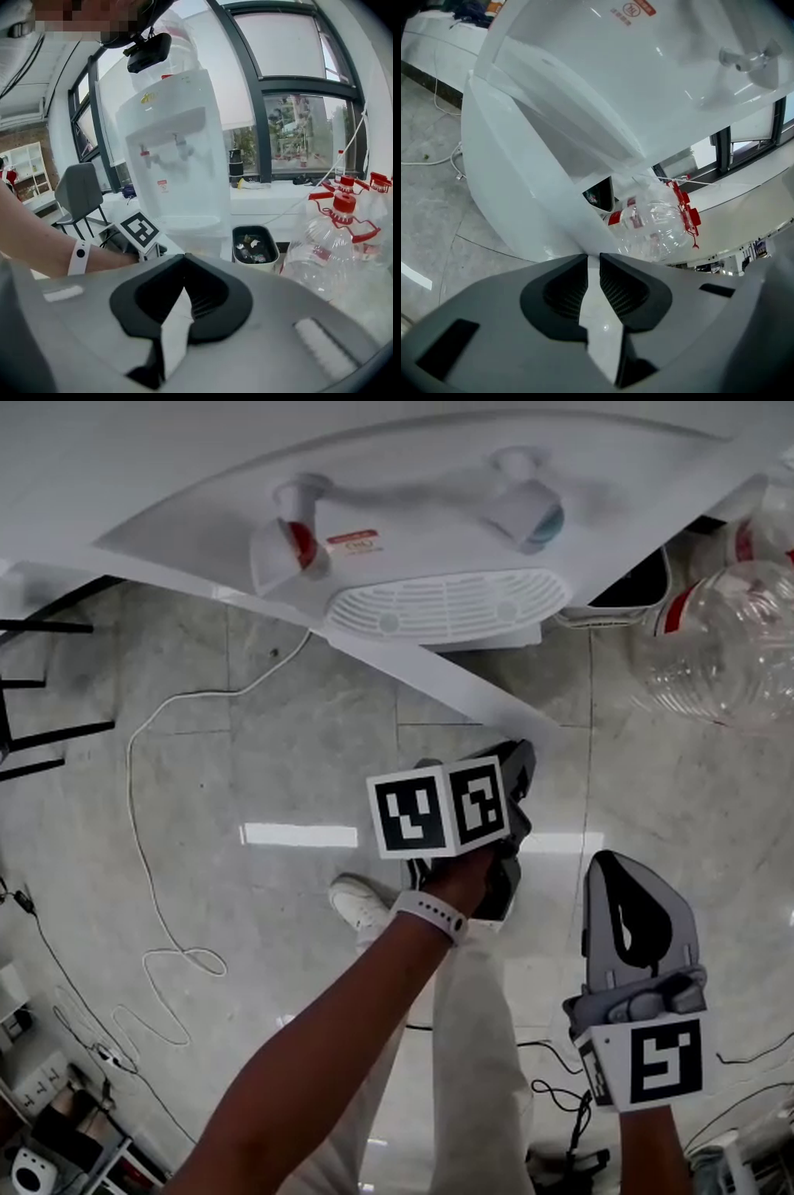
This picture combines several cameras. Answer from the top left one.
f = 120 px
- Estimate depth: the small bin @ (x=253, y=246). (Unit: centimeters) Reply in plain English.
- The camera is separated from the small bin @ (x=253, y=246) by 56.0 centimeters.
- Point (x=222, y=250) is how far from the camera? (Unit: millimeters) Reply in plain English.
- The range from the camera to point (x=222, y=250) is 412 millimeters.
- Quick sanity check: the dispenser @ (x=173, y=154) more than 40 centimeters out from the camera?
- no
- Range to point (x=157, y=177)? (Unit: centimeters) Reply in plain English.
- From where the picture was taken, point (x=157, y=177) is about 34.7 centimeters away.
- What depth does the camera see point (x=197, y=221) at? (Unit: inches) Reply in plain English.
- From the lens, point (x=197, y=221) is about 13.5 inches away.
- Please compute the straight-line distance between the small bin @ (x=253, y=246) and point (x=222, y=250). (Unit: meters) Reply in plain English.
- The distance from the small bin @ (x=253, y=246) to point (x=222, y=250) is 0.256 meters.
